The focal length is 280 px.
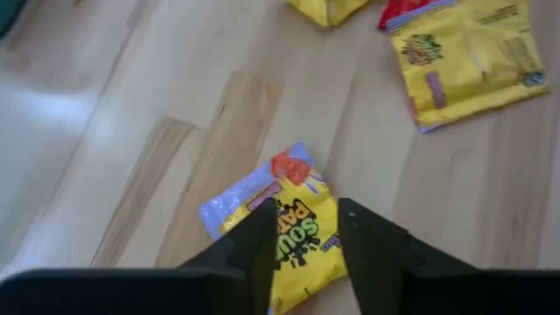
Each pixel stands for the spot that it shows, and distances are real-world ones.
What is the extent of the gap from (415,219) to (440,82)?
0.275 feet

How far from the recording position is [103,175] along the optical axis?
206 mm

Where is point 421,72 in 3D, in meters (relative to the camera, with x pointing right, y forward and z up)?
(0.085, 0.173, 0.054)

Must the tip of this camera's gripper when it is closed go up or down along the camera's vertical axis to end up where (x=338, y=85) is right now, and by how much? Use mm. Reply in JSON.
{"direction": "up", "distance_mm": 70}

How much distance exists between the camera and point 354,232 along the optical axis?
0.085 metres

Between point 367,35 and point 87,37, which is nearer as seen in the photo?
point 367,35

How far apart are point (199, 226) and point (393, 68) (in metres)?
0.167

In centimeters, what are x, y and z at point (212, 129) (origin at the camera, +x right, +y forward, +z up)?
(-5.0, 20.1, 2.2)

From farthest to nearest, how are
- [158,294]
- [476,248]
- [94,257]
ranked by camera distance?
1. [94,257]
2. [476,248]
3. [158,294]

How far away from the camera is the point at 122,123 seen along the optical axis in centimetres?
21.4

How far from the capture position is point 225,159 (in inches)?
7.64

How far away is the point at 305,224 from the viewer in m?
0.169

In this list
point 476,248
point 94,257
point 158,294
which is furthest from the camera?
point 94,257

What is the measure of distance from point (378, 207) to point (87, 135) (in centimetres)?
21.9

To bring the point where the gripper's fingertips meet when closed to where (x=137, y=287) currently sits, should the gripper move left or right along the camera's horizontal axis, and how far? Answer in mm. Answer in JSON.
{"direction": "left", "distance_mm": 28}

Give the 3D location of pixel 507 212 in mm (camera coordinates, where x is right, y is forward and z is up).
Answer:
(127, 158, -29)

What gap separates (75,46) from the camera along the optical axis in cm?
24.2

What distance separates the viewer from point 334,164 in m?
0.181

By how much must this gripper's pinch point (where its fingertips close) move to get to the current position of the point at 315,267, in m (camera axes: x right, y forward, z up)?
(0.009, 0.052, -0.042)

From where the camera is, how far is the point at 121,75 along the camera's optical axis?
0.226 m

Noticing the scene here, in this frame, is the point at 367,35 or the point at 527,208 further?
the point at 367,35

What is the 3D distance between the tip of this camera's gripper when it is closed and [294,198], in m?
0.065

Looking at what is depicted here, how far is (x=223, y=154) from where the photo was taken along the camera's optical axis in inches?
7.68

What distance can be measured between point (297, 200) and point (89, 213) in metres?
0.149

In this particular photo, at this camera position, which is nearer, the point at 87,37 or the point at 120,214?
the point at 120,214

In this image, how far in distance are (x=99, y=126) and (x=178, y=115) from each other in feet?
0.218

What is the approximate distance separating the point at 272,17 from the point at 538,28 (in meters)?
0.178
